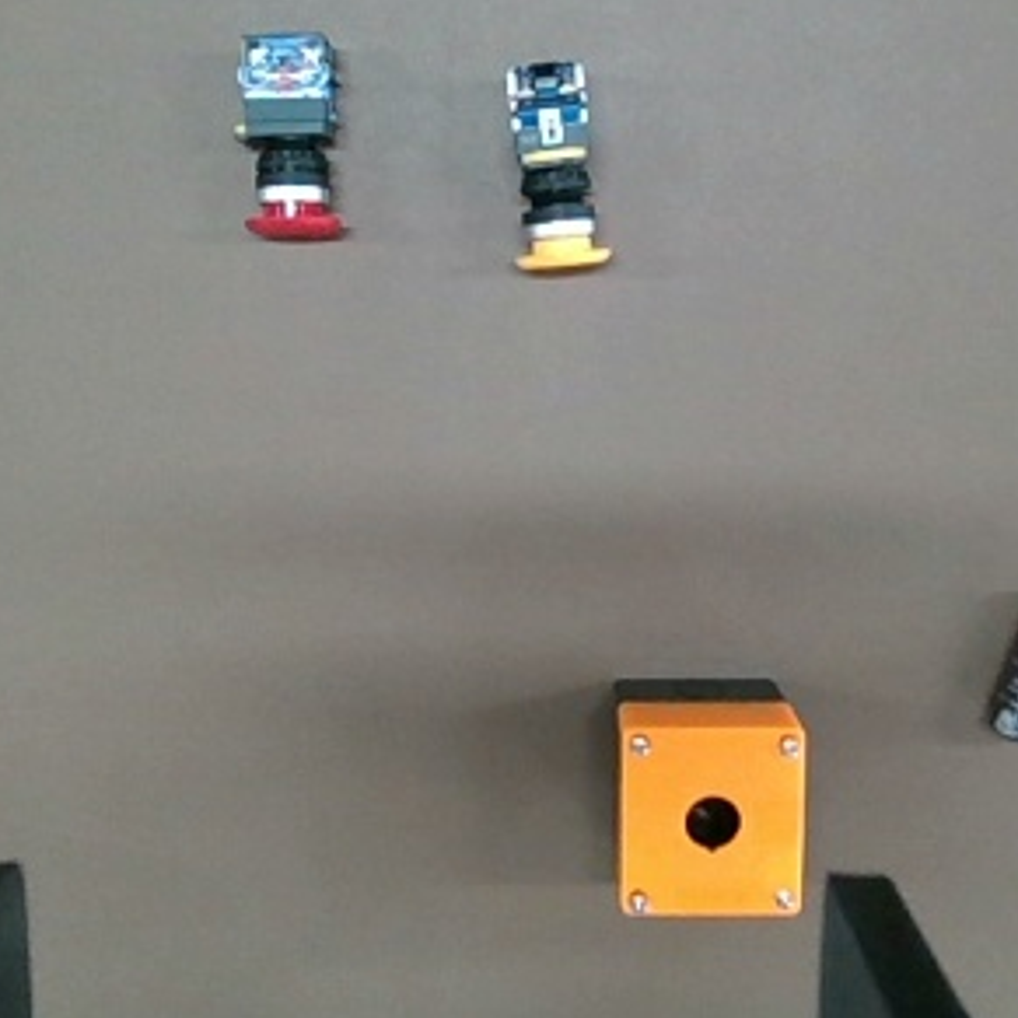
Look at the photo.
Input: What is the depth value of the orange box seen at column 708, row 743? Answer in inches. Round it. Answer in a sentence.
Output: From the lens, the orange box seen at column 708, row 743 is about 21 in away.
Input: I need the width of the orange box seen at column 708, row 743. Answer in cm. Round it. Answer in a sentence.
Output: The span of the orange box seen at column 708, row 743 from edge to edge is 7 cm.
